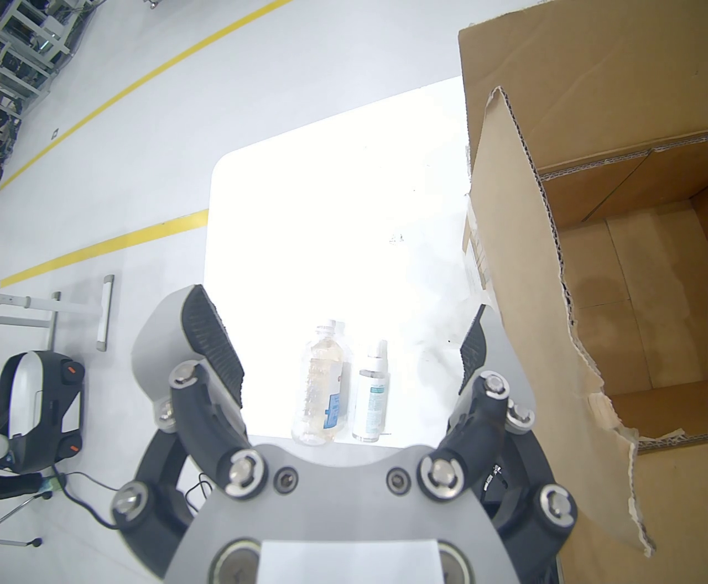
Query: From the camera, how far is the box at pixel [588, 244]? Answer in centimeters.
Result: 33.2 cm
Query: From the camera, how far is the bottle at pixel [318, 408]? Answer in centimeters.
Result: 37.9 cm
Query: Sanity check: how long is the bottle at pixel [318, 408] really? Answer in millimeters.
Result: 179 mm
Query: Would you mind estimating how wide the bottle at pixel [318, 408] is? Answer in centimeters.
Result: 5.6 cm
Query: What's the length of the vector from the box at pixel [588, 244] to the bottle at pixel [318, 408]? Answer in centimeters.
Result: 43.1 cm
